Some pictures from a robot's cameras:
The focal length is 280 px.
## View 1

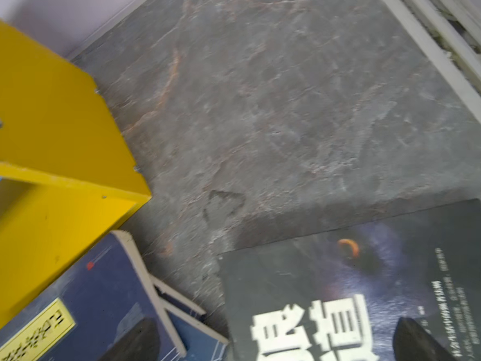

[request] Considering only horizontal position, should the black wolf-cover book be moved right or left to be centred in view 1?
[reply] left
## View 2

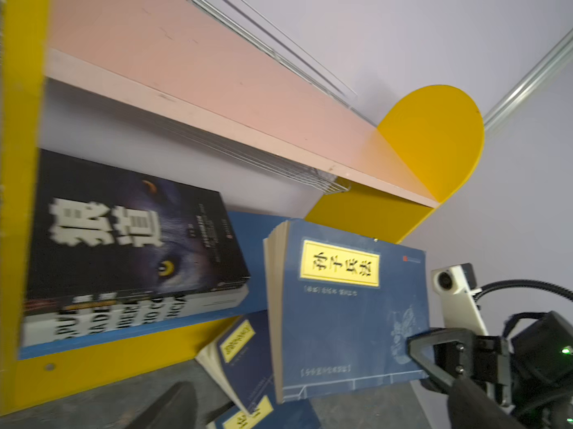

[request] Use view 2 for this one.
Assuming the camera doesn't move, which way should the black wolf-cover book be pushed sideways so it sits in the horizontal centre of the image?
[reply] right
